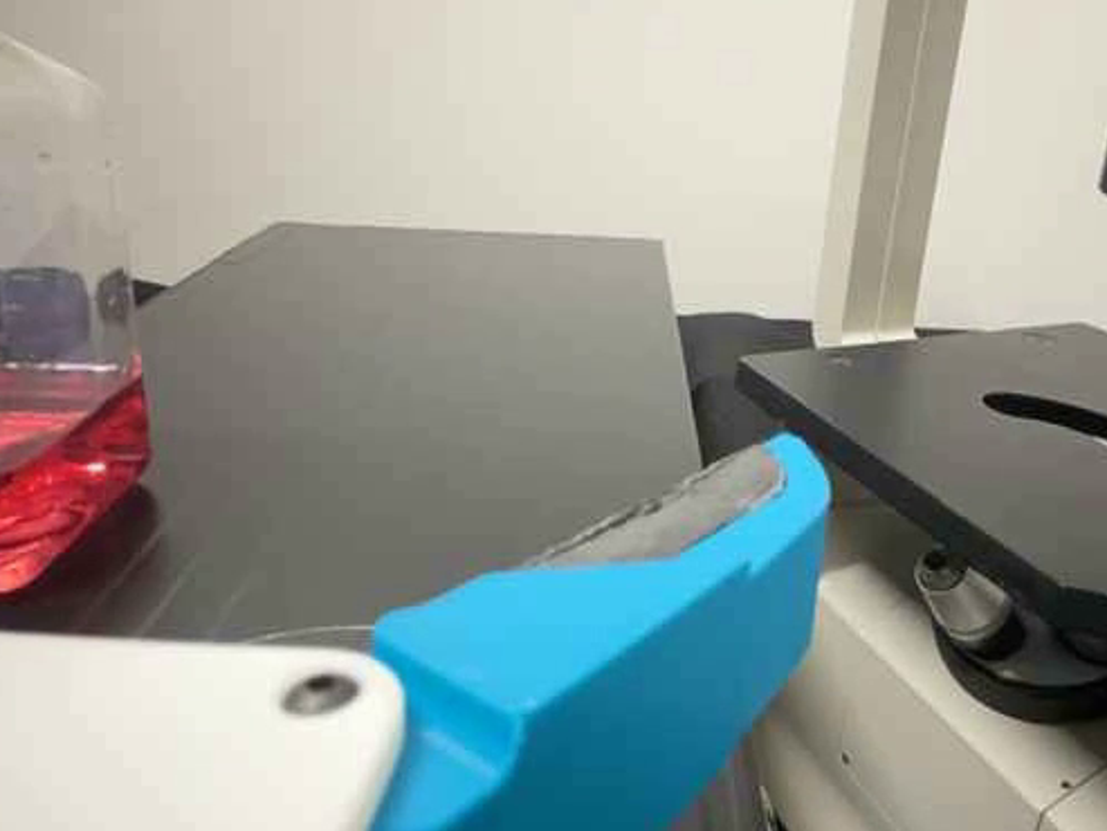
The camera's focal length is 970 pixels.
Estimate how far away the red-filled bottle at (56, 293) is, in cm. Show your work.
Real size: about 12.6 cm
Edges: (56, 64), (56, 558)
Size in pixels = 558 - 64 = 494 px
Distance = focal length * real size / size in pixels = 970 * 12.6 / 494 = 24.7 cm
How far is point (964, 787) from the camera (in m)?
0.312
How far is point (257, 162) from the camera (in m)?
0.976
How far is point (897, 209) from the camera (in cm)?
41.2
